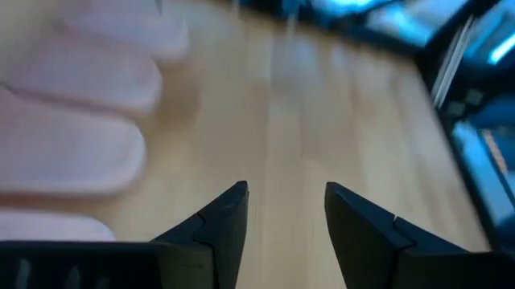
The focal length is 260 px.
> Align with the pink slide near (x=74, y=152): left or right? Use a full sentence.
The side of the gripper that the pink slide near (x=74, y=152) is on is the left.
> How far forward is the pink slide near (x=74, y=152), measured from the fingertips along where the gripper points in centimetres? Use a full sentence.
Ignoring sideways offset, the pink slide near (x=74, y=152) is ahead of the fingertips along the gripper's axis by 10.2 centimetres.
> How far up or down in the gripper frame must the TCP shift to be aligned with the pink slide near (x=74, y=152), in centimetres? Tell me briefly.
It's 2.1 centimetres down.
